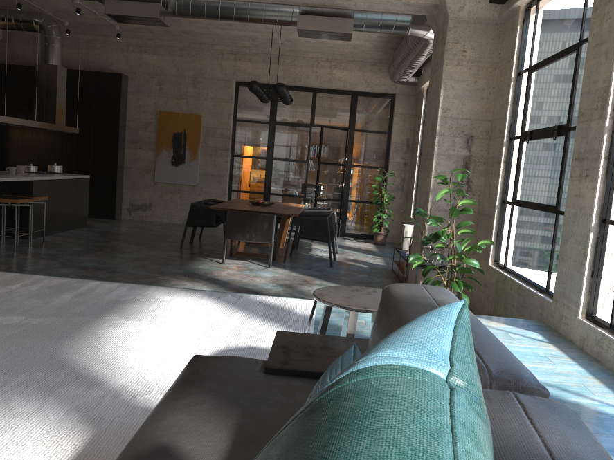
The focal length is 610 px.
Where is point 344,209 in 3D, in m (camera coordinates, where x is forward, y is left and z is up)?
(13.31, -0.81, 0.43)

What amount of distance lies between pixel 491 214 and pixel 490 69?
1.58 metres

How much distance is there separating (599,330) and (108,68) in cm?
1175

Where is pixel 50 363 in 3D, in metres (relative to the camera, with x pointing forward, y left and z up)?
(2.78, 1.16, -0.61)

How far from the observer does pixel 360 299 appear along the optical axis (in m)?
2.46

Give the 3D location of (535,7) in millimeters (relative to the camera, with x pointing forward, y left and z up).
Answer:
(5707, -2106, 2048)

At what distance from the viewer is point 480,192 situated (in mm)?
6706

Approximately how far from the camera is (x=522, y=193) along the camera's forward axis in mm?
5556

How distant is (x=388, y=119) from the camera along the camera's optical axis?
13.1 meters

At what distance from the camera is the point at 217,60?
12893 millimetres

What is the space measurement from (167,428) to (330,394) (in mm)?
874

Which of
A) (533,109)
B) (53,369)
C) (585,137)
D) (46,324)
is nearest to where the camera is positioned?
(53,369)

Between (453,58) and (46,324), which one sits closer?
(46,324)

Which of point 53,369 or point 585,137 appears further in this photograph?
point 585,137

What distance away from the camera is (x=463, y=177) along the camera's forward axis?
5.67 metres

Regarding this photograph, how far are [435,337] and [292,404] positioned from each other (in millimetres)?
946

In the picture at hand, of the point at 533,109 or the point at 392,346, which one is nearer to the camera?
the point at 392,346

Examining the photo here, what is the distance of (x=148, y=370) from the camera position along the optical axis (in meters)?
2.79

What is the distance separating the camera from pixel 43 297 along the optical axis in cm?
396

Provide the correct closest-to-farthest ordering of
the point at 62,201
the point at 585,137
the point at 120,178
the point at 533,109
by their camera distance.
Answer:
the point at 585,137
the point at 533,109
the point at 62,201
the point at 120,178

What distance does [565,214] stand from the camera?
4350mm

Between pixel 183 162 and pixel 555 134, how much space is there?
31.1ft

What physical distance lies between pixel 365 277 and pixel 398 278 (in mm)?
480
